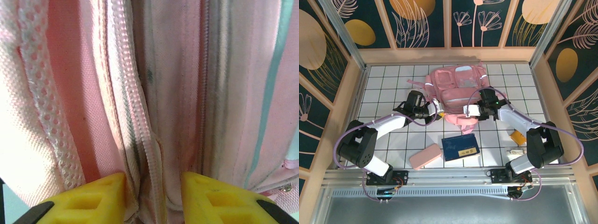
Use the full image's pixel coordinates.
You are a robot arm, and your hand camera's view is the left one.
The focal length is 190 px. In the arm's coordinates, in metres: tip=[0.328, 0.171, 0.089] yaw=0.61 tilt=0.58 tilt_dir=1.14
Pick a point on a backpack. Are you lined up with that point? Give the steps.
Backpack: pixel (224, 93)
Where the gripper would land: (153, 182)
Error right in the picture ≈ 0.042 m
Error up in the picture ≈ 0.043 m
Picture right, in the arm's axes = (cos(yaw), sin(yaw)) = (cos(0.61), sin(0.61)) = (0.820, 0.573)
Picture up, in the arm's axes = (-sin(yaw), cos(yaw)) = (-0.573, 0.820)
Move = error right × picture right + error up × picture up = 0.042 × (0.820, 0.573) + 0.043 × (-0.573, 0.820) = (0.010, 0.059) m
Target = tip + move = (0.328, 0.171) + (0.010, 0.059) = (0.338, 0.230) m
Length of the move = √(0.010² + 0.059²) = 0.060 m
Lined up (within 0.02 m)? 0.060 ≥ 0.02, so no
